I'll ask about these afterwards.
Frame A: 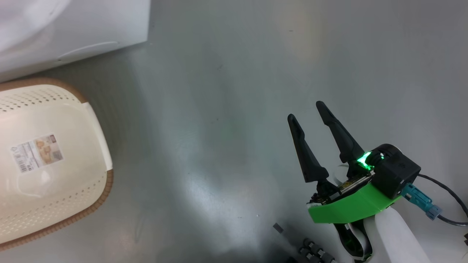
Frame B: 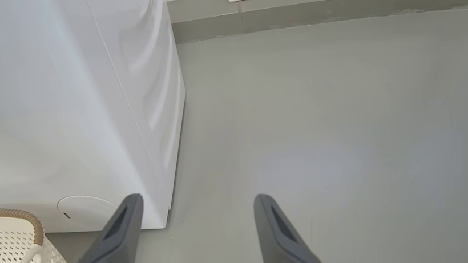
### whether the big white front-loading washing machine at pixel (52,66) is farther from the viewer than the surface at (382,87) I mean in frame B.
no

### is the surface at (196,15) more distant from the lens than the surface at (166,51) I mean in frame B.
yes

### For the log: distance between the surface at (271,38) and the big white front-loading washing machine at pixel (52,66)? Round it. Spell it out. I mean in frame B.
thirty inches

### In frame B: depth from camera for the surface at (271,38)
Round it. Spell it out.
thirty-five inches

